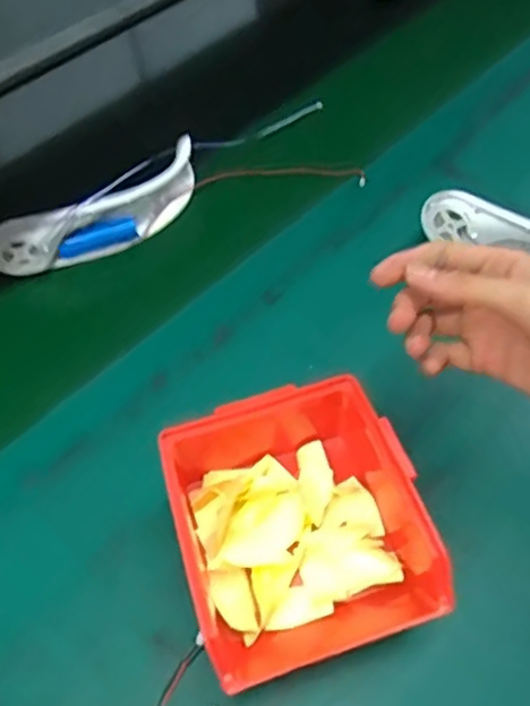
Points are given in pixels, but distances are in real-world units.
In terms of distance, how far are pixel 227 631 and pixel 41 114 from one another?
1816 millimetres

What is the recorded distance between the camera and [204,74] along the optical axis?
1.946m

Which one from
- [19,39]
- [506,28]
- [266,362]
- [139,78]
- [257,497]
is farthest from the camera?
[139,78]

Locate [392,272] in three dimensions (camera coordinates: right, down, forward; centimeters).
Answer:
(6.6, -4.2, 34.2)

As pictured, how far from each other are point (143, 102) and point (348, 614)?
1852 millimetres

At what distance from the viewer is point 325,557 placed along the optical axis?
390 mm

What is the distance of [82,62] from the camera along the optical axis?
179.1 centimetres

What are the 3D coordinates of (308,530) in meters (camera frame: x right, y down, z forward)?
(0.025, 0.103, 0.395)

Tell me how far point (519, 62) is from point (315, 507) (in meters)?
1.049

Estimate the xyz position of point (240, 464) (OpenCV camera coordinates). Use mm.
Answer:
(-16, 70, 423)

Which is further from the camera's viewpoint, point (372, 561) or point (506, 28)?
point (506, 28)

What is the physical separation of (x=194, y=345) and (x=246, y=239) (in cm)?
14.8

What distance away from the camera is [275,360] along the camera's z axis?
1.650 feet

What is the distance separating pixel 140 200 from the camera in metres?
0.566

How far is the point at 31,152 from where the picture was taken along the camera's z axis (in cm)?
193.8

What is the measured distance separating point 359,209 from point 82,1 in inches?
57.76

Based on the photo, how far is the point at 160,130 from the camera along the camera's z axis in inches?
79.23

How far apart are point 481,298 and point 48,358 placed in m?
0.379

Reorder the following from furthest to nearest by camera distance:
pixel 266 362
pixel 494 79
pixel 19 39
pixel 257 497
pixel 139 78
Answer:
pixel 139 78 > pixel 19 39 > pixel 494 79 > pixel 266 362 > pixel 257 497

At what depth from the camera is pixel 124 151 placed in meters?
2.017

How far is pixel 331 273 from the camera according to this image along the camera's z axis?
1.673 ft

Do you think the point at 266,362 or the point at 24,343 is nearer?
the point at 266,362
